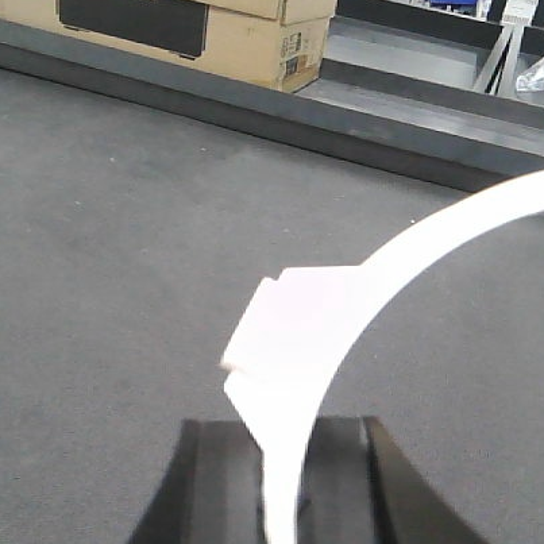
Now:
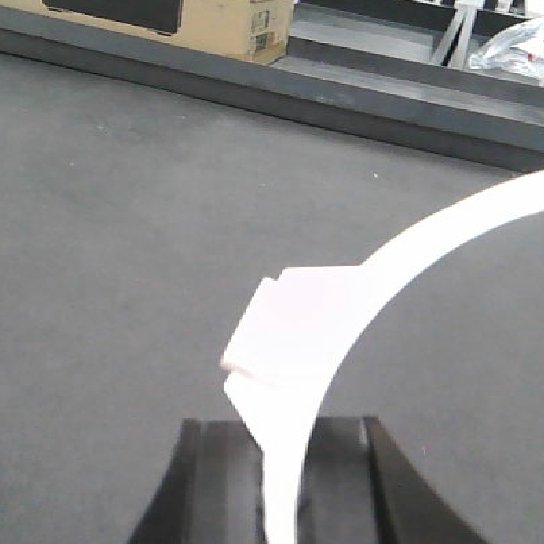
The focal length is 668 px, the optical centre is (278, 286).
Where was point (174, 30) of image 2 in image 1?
[198, 53]
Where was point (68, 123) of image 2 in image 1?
[78, 154]
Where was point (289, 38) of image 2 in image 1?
[323, 60]
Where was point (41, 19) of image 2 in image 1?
[57, 38]
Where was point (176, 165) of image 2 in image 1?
[192, 205]
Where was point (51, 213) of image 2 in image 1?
[50, 262]
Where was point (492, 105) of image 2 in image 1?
[543, 140]
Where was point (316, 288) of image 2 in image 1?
moved
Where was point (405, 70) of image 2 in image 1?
[448, 98]
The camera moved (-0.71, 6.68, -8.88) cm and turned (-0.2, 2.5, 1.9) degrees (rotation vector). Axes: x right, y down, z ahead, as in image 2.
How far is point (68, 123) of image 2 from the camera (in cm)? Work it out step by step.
In image 1: (78, 154)
Lens distortion: small
Corrected for the turn = (78, 154) rotated by (0.2, -2.5, -1.9) degrees = (41, 157)
Disparity in y = 157 - 123 = 34 px
Pixels from centre = 157 - 286 = -129 px
Depth = (focal length · move down - pixels from centre · move ahead) / disparity = (668 · 6.68 - (-129) · (-8.88)) / 34 = (4462.24 - 1145.52) / 34 = 3316.72 / 34 = 97.6 cm
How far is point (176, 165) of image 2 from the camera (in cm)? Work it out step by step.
In image 1: (192, 205)
Lens distortion: small
Corrected for the turn = (192, 205) rotated by (0.2, -2.5, -1.9) degrees = (159, 205)
Disparity in y = 205 - 165 = 40 px
Pixels from centre = 205 - 286 = -81 px
Depth = (focal length · move down - pixels from centre · move ahead) / disparity = (668 · 6.68 - (-81) · (-8.88)) / 40 = (4462.24 - 719.28) / 40 = 3742.96 / 40 = 93.6 cm
